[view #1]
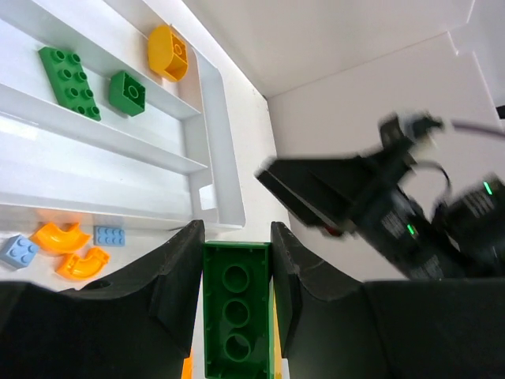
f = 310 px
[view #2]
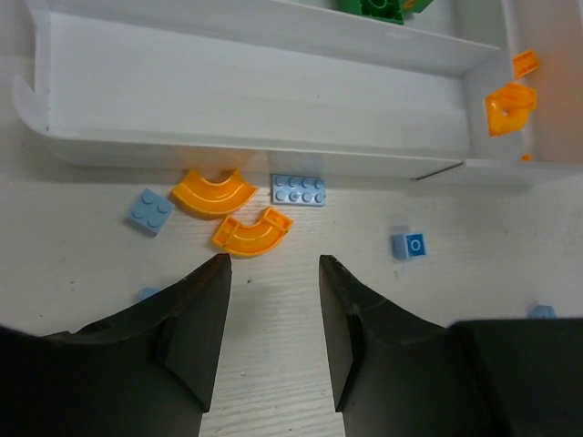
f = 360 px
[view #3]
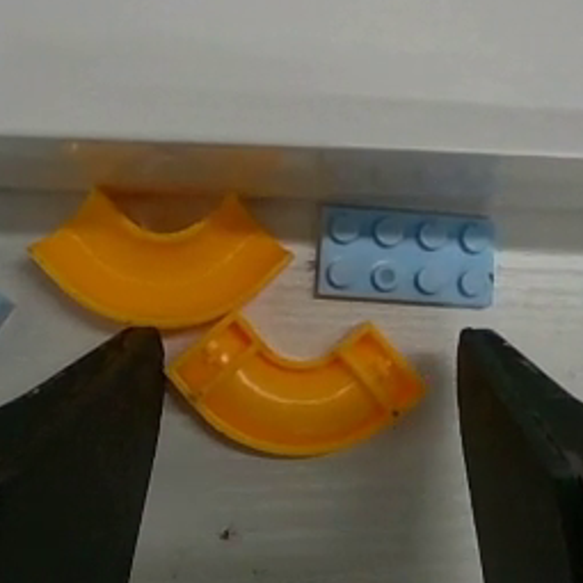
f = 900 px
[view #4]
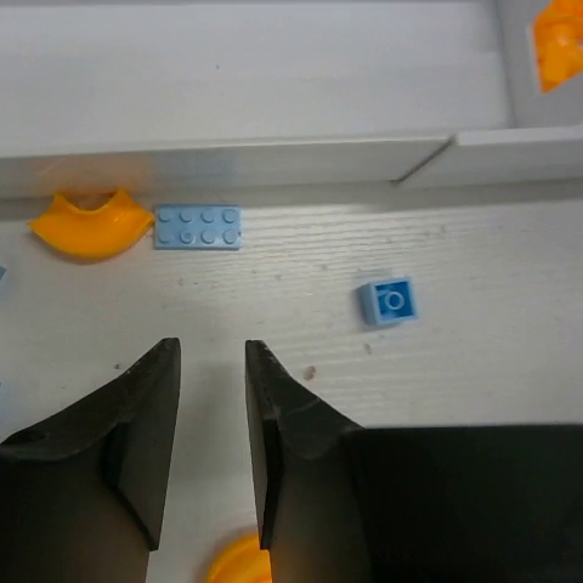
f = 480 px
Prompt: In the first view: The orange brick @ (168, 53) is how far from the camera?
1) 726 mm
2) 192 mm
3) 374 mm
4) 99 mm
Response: 3

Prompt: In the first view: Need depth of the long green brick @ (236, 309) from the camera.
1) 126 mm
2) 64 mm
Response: 1

